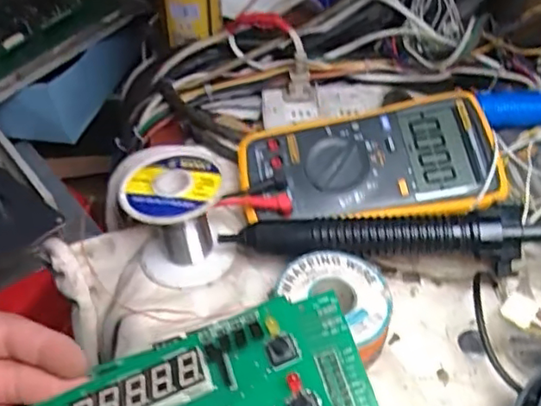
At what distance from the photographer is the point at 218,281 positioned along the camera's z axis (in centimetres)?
38.8

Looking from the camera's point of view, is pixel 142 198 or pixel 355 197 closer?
pixel 142 198

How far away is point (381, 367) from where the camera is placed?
351 mm

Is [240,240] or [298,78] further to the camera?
[298,78]

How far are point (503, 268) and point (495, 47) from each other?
24.5 cm

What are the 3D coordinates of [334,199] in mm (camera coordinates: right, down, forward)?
(43, -2, 399)

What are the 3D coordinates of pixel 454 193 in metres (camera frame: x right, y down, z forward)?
(0.124, -0.007, 0.399)

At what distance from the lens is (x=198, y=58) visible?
1.819 feet

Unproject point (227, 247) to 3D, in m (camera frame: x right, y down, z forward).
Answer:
(-0.029, 0.030, 0.403)

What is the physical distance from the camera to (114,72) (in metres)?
0.795

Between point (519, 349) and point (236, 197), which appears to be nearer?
point (519, 349)

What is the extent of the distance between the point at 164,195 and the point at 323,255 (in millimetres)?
104

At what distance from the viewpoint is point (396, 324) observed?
37.1 centimetres

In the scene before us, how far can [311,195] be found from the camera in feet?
1.330

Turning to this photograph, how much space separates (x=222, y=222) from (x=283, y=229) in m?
0.066

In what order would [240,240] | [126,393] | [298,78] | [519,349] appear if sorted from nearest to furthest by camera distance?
[126,393] → [519,349] → [240,240] → [298,78]

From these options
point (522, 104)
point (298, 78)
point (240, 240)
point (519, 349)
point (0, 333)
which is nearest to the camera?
point (0, 333)

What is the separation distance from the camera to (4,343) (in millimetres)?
295

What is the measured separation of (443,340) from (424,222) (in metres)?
0.074

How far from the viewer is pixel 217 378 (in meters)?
0.269

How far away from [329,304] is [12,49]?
592 millimetres

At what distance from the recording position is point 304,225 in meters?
0.382

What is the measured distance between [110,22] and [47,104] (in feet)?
0.466
